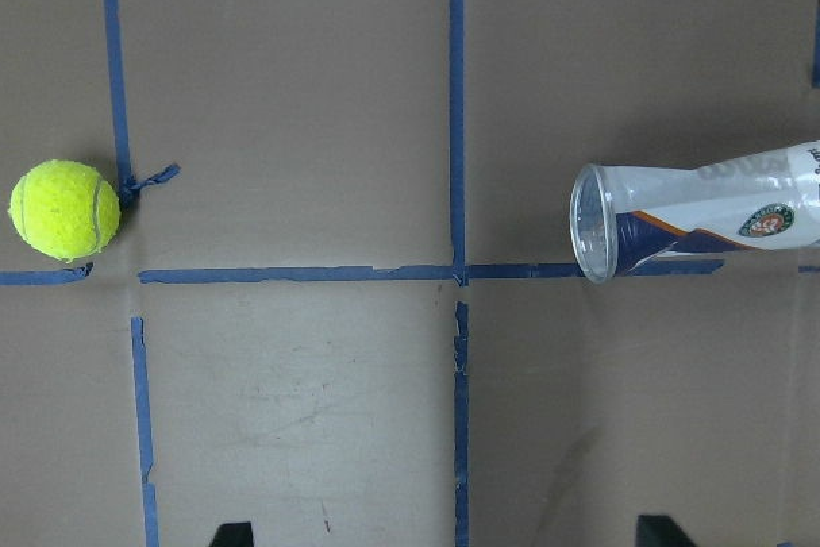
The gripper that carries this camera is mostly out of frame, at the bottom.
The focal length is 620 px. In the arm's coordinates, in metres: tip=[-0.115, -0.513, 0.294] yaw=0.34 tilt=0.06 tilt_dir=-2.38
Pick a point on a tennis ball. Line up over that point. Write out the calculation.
Tennis ball: pixel (65, 211)
Where the gripper would land: (430, 337)
Error right in the picture ≈ -0.234 m
Error up in the picture ≈ 0.091 m
Picture right, in the arm's axes = (cos(yaw), sin(yaw)) = (cos(0.34), sin(0.34)) = (0.943, 0.333)
Picture up, in the arm's axes = (-sin(yaw), cos(yaw)) = (-0.333, 0.943)
Move = error right × picture right + error up × picture up = -0.234 × (0.943, 0.333) + 0.091 × (-0.333, 0.943) = (-0.251, 0.008) m
New position = tip + move = (-0.115, -0.513) + (-0.251, 0.008) = (-0.366, -0.505) m
Distance to move = √((-0.251)² + 0.008²) = 0.251 m
Lined up to begin with (within 0.02 m)? 0.251 ≥ 0.02, so no
